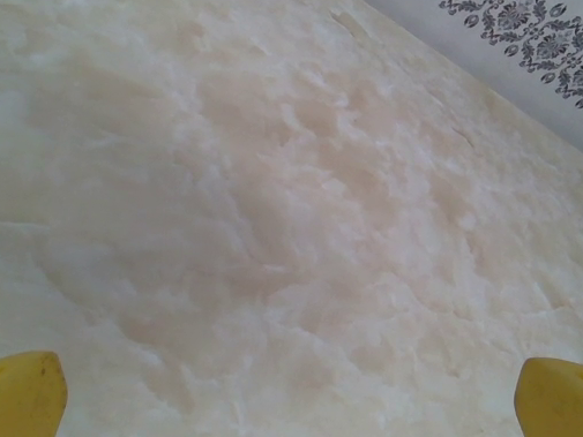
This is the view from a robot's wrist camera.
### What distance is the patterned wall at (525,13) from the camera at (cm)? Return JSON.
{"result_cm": 46.0}

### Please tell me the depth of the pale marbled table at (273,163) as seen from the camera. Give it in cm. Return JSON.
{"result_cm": 29.9}

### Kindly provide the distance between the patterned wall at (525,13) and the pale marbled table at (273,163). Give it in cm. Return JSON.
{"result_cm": 34.6}

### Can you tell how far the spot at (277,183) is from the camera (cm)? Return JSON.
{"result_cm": 29.4}

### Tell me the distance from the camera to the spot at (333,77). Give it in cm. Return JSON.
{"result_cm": 37.7}

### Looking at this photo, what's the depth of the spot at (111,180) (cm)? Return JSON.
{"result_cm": 23.6}

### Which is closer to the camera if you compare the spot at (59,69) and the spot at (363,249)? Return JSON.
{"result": "spot at (59,69)"}

